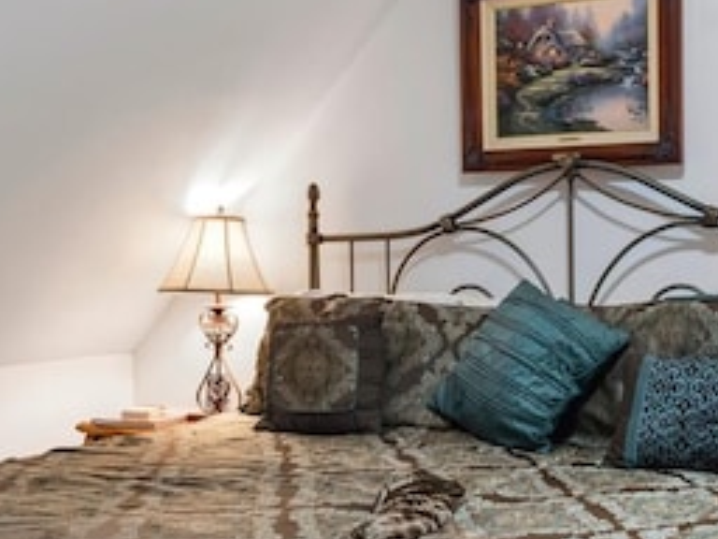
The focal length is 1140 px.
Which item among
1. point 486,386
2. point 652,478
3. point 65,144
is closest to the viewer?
point 652,478

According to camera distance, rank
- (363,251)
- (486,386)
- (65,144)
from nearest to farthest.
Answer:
(486,386) < (65,144) < (363,251)

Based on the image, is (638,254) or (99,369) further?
(99,369)

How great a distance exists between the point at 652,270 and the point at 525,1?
92 cm

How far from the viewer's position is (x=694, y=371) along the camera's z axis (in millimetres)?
2528

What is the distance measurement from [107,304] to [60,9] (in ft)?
4.72

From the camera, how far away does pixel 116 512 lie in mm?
2061

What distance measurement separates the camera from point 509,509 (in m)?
2.08

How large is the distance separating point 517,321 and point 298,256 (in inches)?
52.1

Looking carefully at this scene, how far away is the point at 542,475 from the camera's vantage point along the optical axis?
2.41m

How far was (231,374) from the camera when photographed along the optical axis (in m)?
4.20

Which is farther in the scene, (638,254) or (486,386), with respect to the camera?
(638,254)

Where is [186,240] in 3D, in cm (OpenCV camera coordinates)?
(-60, -10, 402)

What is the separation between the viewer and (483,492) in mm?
2247

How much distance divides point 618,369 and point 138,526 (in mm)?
1337

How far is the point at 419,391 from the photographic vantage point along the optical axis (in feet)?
10.0

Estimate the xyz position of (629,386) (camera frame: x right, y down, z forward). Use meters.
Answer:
(0.63, 0.27, 2.63)

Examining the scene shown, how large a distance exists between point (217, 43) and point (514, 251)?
1113 millimetres

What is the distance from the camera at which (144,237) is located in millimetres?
3936

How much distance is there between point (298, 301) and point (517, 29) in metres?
1.09

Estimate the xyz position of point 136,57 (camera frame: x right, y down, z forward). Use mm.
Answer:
(-620, -591, 3233)

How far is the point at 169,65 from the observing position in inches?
132

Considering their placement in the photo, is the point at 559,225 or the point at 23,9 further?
the point at 559,225
